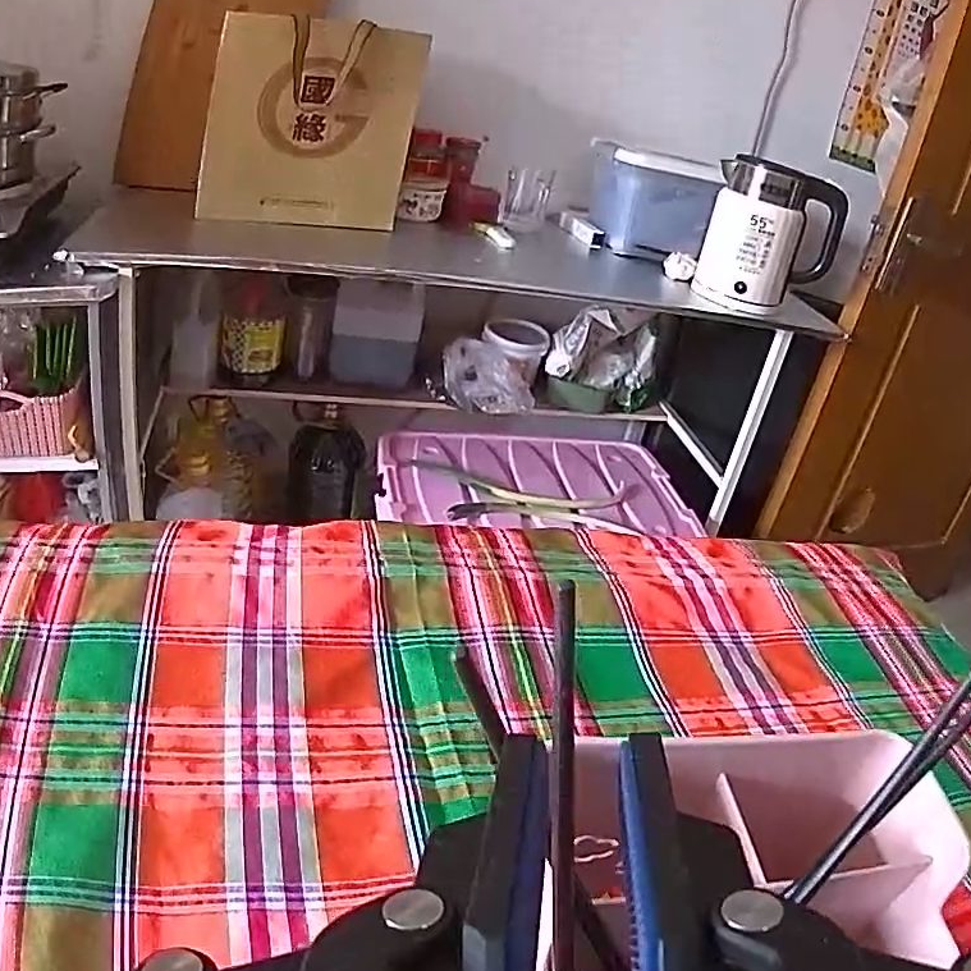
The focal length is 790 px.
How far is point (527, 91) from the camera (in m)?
1.268
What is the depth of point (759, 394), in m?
1.296
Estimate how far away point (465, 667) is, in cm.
43.9
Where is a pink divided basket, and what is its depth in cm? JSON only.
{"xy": [788, 792], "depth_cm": 27.3}
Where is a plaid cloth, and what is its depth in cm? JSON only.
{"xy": [99, 746], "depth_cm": 32.4}
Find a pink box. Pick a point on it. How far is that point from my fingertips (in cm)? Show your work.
Where the fingertips would meet: at (589, 759), depth ≈ 13.1 cm
Pink box: at (575, 470), depth ≈ 144.0 cm
Ahead = object depth − fingertip depth = 144.0 − 13.1 = 130.9 cm
Right of the fingertips ≈ -2.9 cm
Down from the fingertips ≈ -18.9 cm
Total distance = √(ahead² + right² + down²) = √(130.9² + (-2.9)² + (-18.9)²) = 132.3 cm
